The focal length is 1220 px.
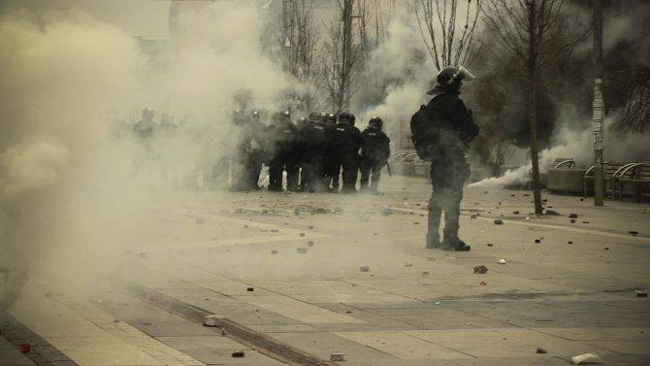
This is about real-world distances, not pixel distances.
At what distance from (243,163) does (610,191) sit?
9.82 meters

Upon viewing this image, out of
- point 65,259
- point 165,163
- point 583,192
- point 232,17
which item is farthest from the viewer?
point 583,192

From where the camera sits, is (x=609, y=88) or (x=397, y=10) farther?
(x=397, y=10)

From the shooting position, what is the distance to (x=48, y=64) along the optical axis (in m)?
10.7

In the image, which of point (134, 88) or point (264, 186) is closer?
point (134, 88)

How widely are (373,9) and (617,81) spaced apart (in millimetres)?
21132

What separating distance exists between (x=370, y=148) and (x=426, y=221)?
12066 millimetres

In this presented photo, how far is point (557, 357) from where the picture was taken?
880 cm

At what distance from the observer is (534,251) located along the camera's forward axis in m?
16.5

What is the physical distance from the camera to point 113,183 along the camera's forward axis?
12.9 meters

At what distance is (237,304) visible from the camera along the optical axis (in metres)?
11.2

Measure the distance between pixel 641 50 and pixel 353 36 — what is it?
21.4m

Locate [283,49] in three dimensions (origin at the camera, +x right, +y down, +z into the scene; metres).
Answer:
(-1.46, -4.76, 43.47)

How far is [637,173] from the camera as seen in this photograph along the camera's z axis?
29422mm

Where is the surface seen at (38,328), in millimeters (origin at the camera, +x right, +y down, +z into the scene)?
(-2246, 1140, 9586)

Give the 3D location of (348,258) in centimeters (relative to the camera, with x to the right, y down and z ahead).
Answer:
(30, 95, 1530)

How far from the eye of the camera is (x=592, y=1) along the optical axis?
38719 millimetres

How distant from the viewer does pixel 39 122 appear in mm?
10609

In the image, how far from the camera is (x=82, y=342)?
9.05 metres

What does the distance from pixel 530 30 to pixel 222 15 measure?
6500 mm

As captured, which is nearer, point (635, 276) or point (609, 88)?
point (635, 276)

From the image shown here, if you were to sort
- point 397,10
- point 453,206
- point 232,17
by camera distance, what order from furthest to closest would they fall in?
point 397,10 > point 232,17 > point 453,206

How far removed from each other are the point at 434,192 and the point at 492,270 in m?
2.92
